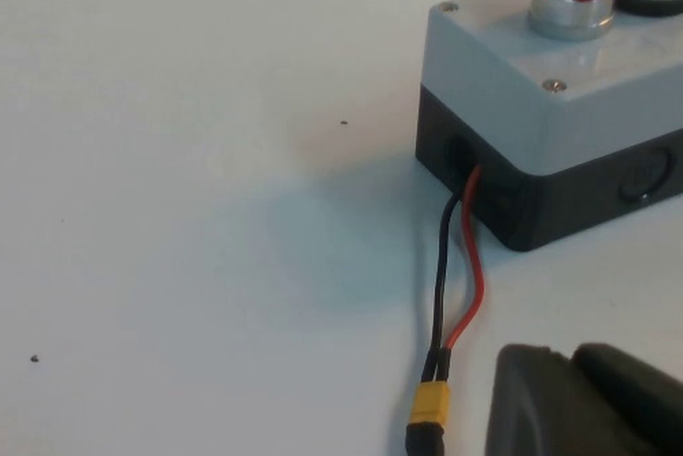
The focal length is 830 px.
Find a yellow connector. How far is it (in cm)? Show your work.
Location: (431, 407)
Opposite edges: (413, 401), (448, 405)
Apparent span = sqrt((448 - 413)^2 + (405 - 401)^2) = 35 px
Real span ≈ 1.0 cm
Depth = focal length * real span / apparent span = 830 * 1.0 / 35 = 23.7 cm
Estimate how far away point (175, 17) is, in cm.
44.8
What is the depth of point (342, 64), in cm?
39.7
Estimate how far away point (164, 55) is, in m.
0.418
